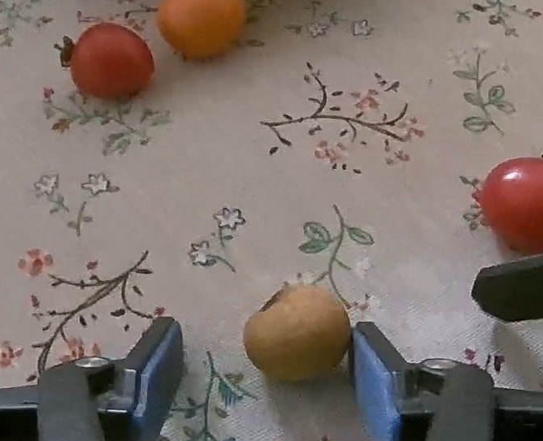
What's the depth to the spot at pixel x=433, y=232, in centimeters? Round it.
~19 centimeters
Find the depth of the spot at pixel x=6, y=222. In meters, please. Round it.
~0.19 meters
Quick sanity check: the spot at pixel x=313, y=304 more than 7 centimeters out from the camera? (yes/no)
Yes
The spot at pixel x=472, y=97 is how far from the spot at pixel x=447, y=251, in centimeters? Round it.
~7 centimeters
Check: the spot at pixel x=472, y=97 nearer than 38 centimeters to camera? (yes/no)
Yes
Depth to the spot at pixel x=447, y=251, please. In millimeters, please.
~187 millimeters
